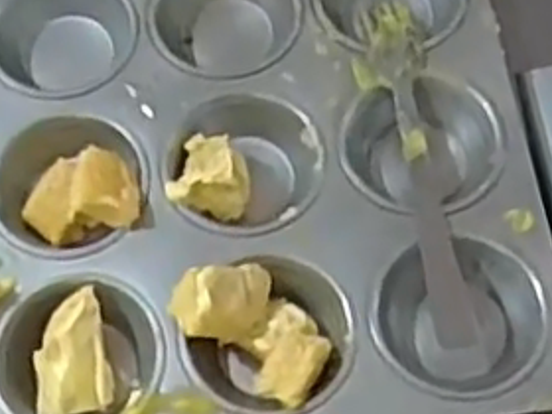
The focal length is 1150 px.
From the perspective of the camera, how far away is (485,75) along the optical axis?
0.54 m

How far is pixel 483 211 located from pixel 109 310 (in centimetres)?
17.0

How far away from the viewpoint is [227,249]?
0.51 m

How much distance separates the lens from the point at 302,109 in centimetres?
52.9

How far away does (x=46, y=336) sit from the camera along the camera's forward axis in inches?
19.26

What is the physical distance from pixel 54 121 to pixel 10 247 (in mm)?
62

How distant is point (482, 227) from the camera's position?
50.5cm

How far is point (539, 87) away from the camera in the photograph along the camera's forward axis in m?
0.57

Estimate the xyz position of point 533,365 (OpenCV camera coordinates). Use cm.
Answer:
(10.6, 6.5, 48.2)

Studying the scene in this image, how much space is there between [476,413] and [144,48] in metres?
0.23

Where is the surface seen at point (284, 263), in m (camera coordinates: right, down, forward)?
(0.004, 0.024, 0.502)

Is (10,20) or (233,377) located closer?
(233,377)

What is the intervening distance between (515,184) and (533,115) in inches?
2.66

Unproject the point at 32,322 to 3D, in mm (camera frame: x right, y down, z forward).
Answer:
(-105, 50, 492)

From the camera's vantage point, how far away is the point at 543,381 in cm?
47.6

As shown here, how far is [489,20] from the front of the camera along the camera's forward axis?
54.5 cm

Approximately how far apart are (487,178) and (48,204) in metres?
0.20

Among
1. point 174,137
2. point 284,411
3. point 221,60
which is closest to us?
point 284,411

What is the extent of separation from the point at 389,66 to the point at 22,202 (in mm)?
182

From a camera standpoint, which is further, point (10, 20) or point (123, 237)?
point (10, 20)

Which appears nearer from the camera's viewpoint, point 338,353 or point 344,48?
point 338,353

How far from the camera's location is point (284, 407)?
1.556ft

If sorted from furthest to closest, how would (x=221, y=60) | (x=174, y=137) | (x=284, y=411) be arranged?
(x=221, y=60), (x=174, y=137), (x=284, y=411)
